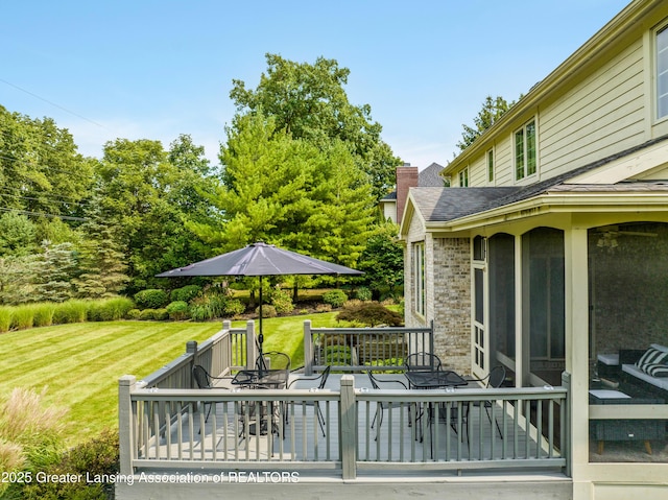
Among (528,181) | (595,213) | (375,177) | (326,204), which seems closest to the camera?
(595,213)

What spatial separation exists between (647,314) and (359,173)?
23.6 m

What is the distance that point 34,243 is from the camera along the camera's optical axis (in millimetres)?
30234

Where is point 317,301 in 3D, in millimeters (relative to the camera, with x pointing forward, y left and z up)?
(22719, 889, -2810)

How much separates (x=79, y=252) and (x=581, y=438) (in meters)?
23.7

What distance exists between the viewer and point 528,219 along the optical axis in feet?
16.4

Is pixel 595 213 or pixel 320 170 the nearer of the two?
pixel 595 213

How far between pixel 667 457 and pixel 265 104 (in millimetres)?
34333

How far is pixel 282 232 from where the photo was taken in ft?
68.7

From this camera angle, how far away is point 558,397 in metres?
4.25

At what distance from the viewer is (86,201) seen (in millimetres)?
38969

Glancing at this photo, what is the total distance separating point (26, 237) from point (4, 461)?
29.8m

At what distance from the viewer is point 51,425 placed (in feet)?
18.9

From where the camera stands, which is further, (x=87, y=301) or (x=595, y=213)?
(x=87, y=301)

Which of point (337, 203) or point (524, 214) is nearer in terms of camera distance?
point (524, 214)

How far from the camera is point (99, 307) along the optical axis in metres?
18.9

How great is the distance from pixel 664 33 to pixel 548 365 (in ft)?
15.2

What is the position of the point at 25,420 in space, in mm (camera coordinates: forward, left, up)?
(5676, 4234, -2336)

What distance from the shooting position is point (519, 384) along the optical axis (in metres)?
5.45

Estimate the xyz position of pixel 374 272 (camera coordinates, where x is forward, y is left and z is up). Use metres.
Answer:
(22.66, -2.20, -1.26)

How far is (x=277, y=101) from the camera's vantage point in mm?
34156

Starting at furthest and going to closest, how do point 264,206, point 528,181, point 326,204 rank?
point 326,204, point 264,206, point 528,181

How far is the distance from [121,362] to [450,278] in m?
9.75
